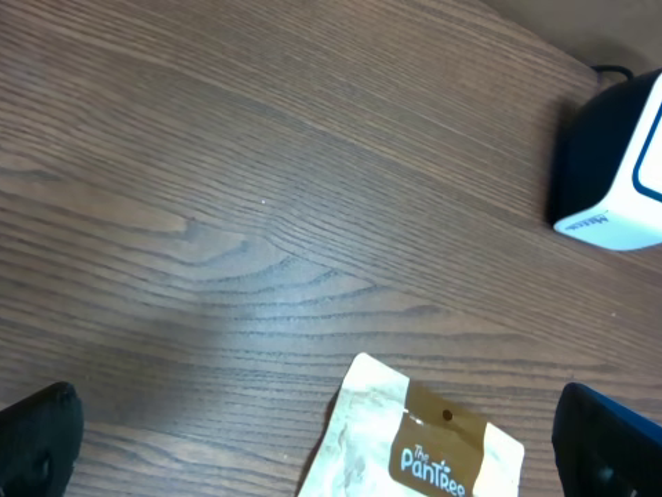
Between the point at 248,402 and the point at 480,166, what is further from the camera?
the point at 480,166

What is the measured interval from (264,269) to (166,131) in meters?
0.104

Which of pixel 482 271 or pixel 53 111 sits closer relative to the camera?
pixel 53 111

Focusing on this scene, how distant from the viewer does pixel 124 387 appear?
24.5 centimetres

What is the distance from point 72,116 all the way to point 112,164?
0.035 m

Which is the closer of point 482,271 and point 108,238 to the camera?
point 108,238

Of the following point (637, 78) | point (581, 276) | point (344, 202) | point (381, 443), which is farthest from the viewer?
point (581, 276)

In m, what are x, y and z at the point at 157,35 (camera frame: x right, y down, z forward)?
(-0.108, -0.133, 0.273)

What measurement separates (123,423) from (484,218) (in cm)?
28.6

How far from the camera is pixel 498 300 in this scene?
0.351m

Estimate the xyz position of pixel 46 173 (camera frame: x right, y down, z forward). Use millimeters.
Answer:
(-158, -42, 241)

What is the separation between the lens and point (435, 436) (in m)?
0.298

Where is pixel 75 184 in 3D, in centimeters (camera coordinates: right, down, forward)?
(-14.5, -3.6, 24.6)

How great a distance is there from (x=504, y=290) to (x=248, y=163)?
0.712ft

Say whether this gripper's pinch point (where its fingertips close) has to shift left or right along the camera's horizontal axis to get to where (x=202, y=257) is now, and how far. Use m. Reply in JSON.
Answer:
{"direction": "left", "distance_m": 0.073}

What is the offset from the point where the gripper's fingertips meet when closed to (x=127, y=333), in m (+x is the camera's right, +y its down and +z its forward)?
(-0.110, 0.014, 0.153)

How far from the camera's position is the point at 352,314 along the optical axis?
30.3cm

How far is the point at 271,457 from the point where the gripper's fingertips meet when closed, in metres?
0.203

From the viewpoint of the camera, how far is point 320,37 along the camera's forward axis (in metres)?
0.316

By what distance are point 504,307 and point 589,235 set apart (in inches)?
3.90

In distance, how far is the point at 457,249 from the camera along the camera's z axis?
341mm

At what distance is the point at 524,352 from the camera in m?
0.355

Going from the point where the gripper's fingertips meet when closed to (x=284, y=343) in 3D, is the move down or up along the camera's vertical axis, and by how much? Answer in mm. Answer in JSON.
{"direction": "down", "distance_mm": 26}

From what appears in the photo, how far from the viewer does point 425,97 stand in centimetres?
34.5

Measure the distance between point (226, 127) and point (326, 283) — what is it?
0.391 ft

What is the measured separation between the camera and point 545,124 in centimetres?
39.0

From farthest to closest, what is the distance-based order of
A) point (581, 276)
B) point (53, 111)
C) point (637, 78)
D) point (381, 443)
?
point (581, 276) > point (637, 78) > point (381, 443) > point (53, 111)
